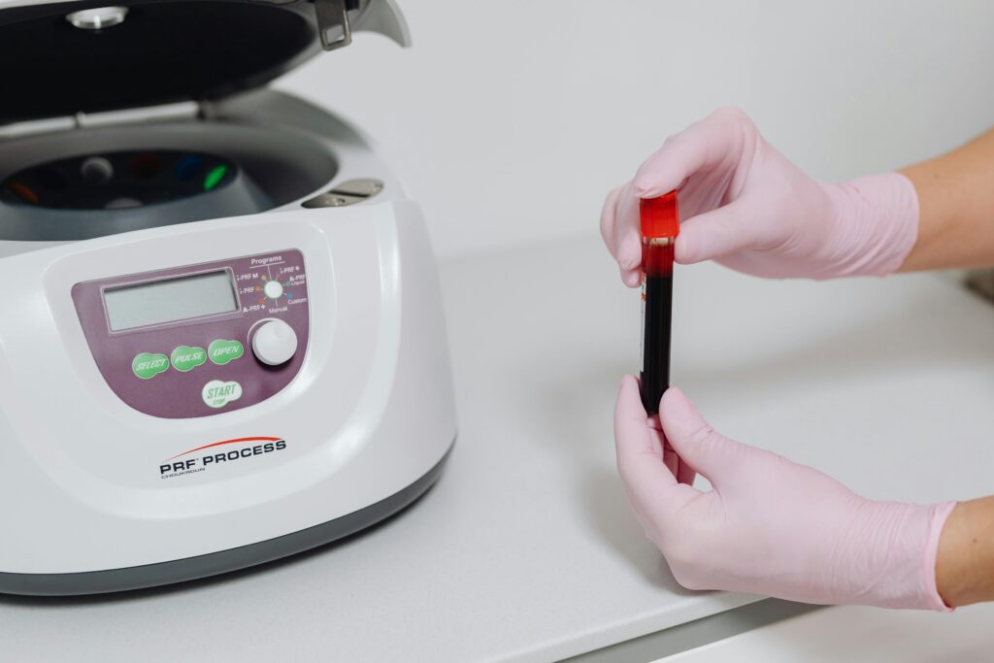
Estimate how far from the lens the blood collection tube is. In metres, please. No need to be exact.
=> About 0.84 m from the camera.
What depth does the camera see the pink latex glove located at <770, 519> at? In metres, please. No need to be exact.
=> The depth is 0.83 m.
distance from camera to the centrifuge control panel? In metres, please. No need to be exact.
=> 0.84 m.
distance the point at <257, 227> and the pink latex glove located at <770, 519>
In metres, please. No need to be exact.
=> About 0.31 m apart.
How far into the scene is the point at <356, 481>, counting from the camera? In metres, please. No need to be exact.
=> The camera is 0.85 m from the point at <356, 481>.
